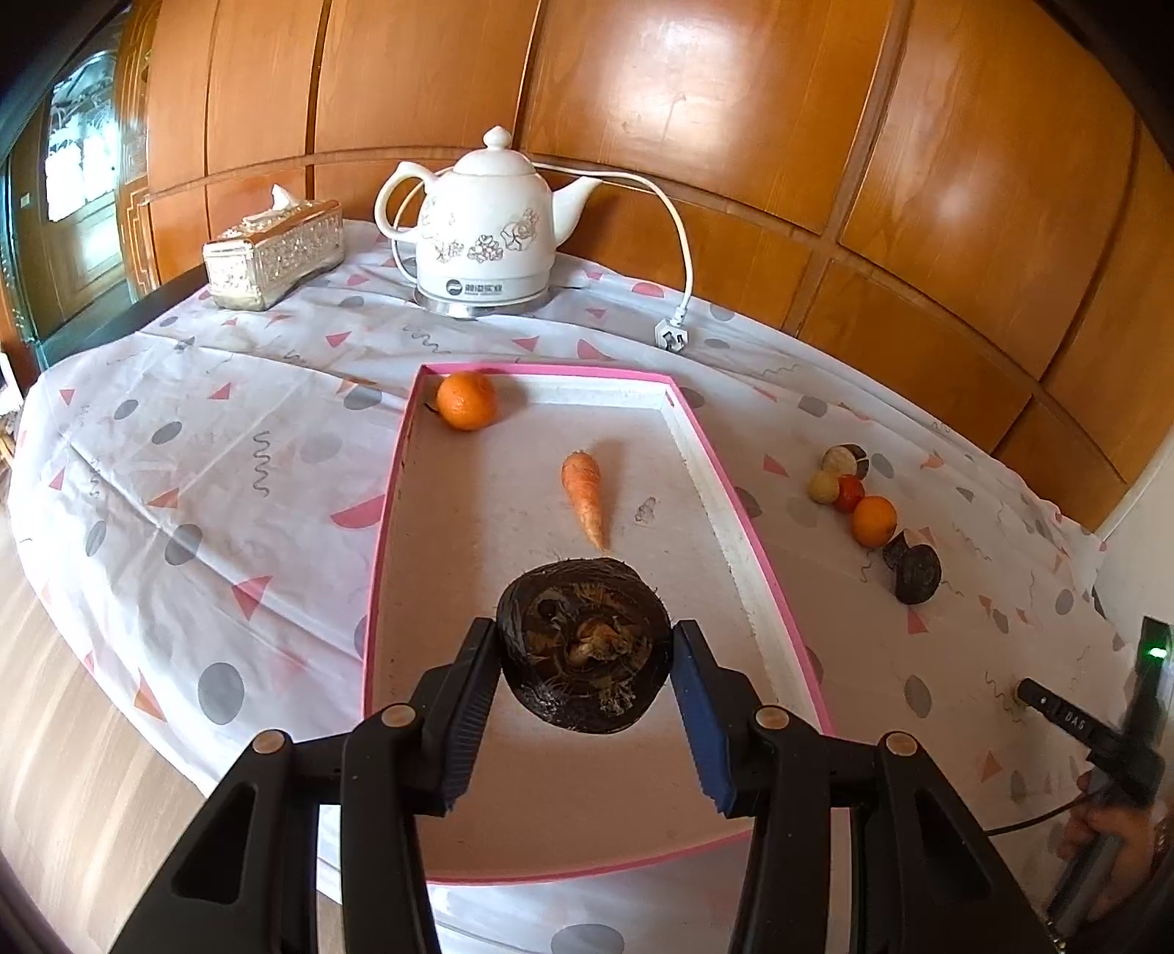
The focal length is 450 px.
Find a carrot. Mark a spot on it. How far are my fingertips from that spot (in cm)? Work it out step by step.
Where the fingertips would meet: pixel (582, 628), depth ≈ 13.1 cm
Carrot: pixel (585, 500), depth ≈ 24.6 cm
Ahead = object depth - fingertip depth = 24.6 - 13.1 = 11.5 cm
Right of the fingertips ≈ 0.2 cm
Down from the fingertips ≈ -4.1 cm
Distance = √(ahead² + right² + down²) = √(11.5² + 0.2² + (-4.1)²) = 12.2 cm
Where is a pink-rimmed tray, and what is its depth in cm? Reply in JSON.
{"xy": [389, 514], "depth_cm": 20.5}
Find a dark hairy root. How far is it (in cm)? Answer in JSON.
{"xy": [585, 646], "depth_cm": 9.8}
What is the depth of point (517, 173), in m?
0.34
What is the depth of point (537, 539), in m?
0.24
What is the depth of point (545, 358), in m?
0.36
